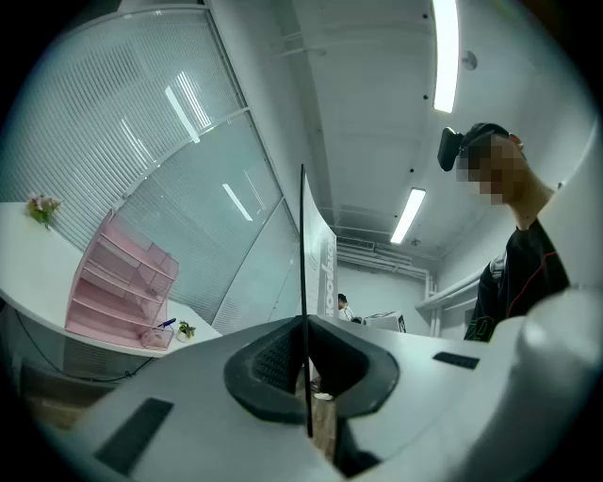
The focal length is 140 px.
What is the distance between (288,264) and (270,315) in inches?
33.38

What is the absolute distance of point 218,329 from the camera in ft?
3.66

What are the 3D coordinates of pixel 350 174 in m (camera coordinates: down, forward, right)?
(-1.139, 2.234, 0.796)

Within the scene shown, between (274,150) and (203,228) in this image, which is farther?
(274,150)

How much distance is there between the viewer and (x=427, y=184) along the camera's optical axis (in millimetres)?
1752

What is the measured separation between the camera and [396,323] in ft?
0.58

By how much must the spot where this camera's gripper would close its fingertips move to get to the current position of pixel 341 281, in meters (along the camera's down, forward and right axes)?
(0.833, 2.922, 0.838)

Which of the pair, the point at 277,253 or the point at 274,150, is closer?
the point at 274,150

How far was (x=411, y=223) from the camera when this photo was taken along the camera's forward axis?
6.097 feet

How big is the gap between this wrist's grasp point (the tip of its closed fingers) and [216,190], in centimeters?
116.8

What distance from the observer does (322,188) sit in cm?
266.8

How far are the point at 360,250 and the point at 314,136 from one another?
7.879 ft

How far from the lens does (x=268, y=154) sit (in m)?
1.35

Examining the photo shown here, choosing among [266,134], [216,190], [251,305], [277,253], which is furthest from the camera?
[277,253]

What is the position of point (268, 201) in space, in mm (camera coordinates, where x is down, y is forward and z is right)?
(-447, 1557, -400)

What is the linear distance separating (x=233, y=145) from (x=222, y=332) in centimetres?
173.9

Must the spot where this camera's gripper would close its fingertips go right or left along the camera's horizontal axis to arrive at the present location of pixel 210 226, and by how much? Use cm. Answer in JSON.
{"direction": "left", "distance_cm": 71.6}

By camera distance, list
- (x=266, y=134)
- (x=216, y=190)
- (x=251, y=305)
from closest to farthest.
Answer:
(x=216, y=190) → (x=266, y=134) → (x=251, y=305)

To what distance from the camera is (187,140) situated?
0.65m

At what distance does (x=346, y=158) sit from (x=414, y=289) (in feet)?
10.06

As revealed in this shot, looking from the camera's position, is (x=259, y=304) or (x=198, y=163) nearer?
(x=198, y=163)

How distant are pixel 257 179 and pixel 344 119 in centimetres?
149.4

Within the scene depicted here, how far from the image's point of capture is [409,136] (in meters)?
1.39

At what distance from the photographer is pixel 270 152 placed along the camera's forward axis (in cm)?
137.4

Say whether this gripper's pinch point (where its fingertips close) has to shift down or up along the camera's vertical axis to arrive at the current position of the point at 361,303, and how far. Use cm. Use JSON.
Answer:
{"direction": "down", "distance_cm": 125.3}

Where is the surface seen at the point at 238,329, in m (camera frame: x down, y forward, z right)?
(0.994, 1.375, -0.727)

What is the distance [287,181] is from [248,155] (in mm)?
701
